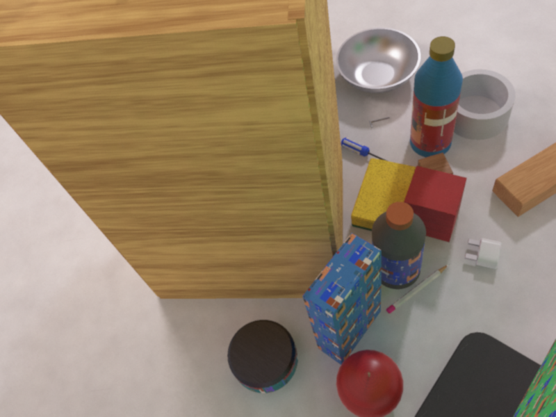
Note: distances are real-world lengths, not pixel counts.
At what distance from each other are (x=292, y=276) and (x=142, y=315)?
8.98 inches

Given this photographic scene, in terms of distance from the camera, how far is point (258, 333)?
0.72 metres

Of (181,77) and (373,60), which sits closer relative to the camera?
(181,77)

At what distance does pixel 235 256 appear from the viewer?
67.3cm

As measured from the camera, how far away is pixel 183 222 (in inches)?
23.88

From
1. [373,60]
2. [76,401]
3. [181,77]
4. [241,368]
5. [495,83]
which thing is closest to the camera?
[181,77]

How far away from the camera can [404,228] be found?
25.66 inches

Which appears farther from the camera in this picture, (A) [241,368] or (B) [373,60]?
(B) [373,60]

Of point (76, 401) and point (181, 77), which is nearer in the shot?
point (181, 77)

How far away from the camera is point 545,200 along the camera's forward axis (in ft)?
2.60

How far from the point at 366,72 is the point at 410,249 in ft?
1.28

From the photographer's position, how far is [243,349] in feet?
2.34

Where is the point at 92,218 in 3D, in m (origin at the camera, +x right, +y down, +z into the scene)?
(-0.196, 0.011, 0.611)

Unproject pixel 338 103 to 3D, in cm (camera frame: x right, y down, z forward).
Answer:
(9.8, -17.0, 93.4)

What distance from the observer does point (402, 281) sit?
0.74 m

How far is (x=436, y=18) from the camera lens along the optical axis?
997 mm

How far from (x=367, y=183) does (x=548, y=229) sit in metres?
0.25

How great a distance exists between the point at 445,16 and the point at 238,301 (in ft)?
1.99

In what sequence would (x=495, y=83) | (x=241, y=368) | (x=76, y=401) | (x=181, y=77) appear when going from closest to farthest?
1. (x=181, y=77)
2. (x=241, y=368)
3. (x=76, y=401)
4. (x=495, y=83)

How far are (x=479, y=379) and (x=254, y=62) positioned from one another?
48.1 cm

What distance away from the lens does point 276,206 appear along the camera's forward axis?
569 mm

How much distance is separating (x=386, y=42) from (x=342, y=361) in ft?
1.75

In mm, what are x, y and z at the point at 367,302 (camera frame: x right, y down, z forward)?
(102, 108, 662)
